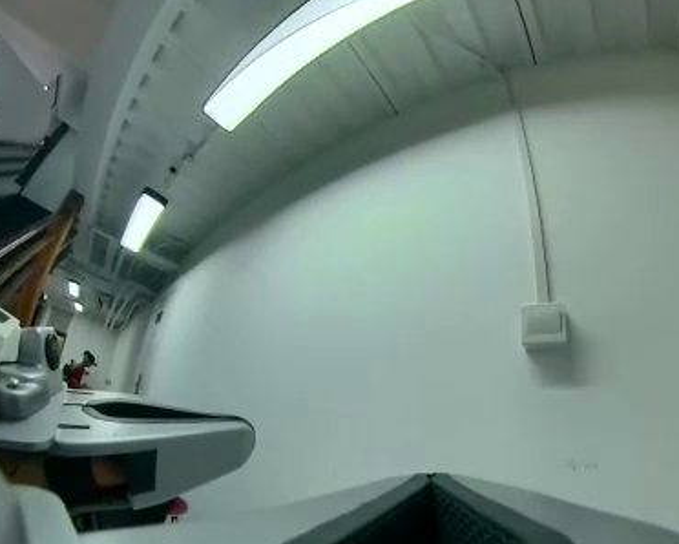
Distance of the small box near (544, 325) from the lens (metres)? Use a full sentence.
From the viewpoint of this photo, the small box near (544, 325) is 0.422 m away.

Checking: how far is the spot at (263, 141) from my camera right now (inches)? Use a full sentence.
The spot at (263, 141) appears at a camera distance of 68.0 in.

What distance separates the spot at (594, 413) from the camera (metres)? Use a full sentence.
Looking through the camera, the spot at (594, 413) is about 0.304 m away.

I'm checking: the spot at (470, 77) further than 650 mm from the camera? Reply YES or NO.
YES

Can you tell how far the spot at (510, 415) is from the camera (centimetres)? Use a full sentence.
From where the picture was taken, the spot at (510, 415) is about 41.0 cm away.

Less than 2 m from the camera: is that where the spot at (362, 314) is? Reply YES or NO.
YES

